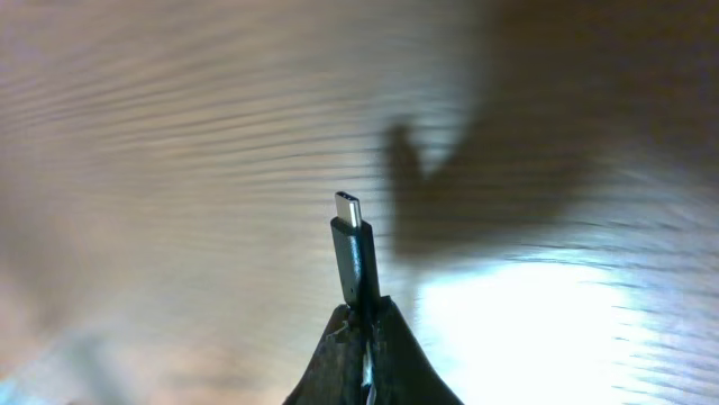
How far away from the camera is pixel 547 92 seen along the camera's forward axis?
0.073m

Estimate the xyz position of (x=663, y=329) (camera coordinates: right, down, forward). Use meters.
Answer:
(0.070, 0.029, 0.082)

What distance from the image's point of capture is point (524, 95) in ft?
0.248

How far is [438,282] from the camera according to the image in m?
0.107

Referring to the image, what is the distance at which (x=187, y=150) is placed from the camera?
13.4 centimetres

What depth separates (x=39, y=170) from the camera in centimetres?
20.1

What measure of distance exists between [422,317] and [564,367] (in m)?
0.040

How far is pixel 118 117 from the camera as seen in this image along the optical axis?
145 mm

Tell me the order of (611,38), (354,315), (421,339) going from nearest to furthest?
(611,38) < (354,315) < (421,339)

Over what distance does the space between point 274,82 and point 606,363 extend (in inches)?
4.57

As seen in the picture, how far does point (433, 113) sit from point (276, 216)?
0.219 feet

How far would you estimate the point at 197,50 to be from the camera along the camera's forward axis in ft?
0.365

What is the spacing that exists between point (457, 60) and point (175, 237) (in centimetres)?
14.3

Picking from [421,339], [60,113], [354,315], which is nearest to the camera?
[354,315]

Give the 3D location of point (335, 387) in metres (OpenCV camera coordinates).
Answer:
(-0.003, 0.030, 0.059)

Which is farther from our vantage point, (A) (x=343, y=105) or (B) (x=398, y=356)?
(A) (x=343, y=105)

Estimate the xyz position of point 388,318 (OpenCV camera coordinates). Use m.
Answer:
(0.008, 0.027, 0.085)

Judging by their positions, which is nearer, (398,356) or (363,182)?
(398,356)

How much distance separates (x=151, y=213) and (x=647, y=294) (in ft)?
0.592

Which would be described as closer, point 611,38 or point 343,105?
point 611,38

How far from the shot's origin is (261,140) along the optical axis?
0.377ft

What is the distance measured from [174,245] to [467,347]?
13.3 centimetres

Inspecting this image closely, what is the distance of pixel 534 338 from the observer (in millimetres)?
100
